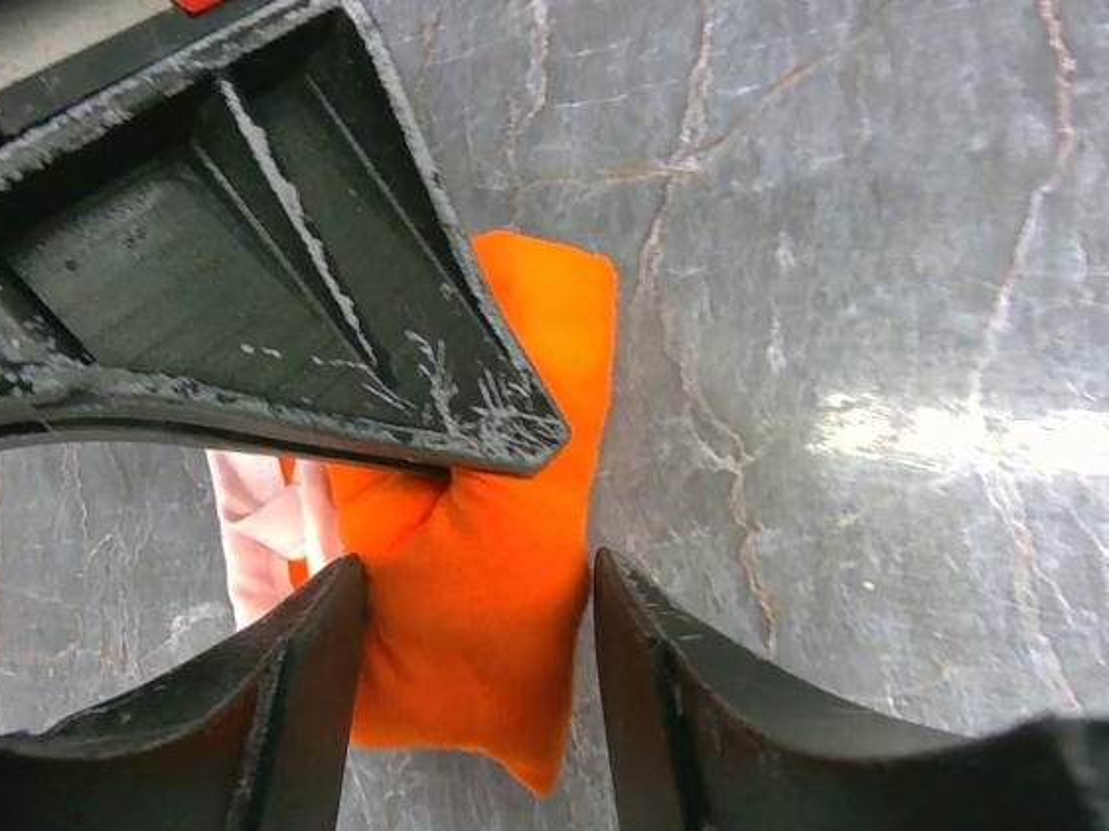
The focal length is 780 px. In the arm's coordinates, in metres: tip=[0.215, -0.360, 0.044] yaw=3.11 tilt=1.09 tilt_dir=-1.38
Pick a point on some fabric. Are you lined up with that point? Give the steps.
Fabric: pixel (474, 557)
Spot straight below the gripper: (480, 573)
Gap right in the picture ≈ 0.003 m
Gap up in the picture ≈ 0.002 m
Picture right, in the arm's axes = (cos(yaw), sin(yaw)) = (cos(3.11), sin(3.11)) = (-1.000, 0.032)
Picture up, in the arm's axes = (-sin(yaw), cos(yaw)) = (-0.032, -1.000)
Move = gap right × picture right + gap up × picture up = 0.003 × (-1.000, 0.032) + 0.002 × (-0.032, -1.000) = (-0.003, -0.002) m
Target = tip + move = (0.215, -0.360) + (-0.003, -0.002) = (0.212, -0.362) m
Length of the move = √((-0.003)² + (-0.002)²) = 0.004 m
Lined up (within 0.02 m)? 0.004 < 0.02, so yes
